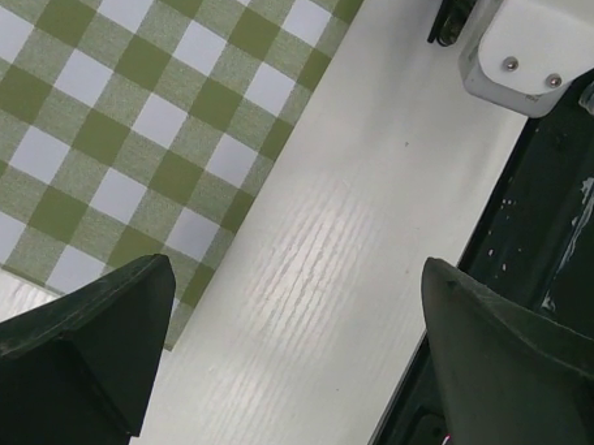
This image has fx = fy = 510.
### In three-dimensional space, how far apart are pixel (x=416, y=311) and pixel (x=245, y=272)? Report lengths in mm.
roughly 117 mm

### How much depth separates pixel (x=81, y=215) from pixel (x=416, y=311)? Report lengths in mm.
roughly 45 mm

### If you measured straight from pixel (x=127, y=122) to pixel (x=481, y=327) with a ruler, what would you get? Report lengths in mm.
roughly 254 mm

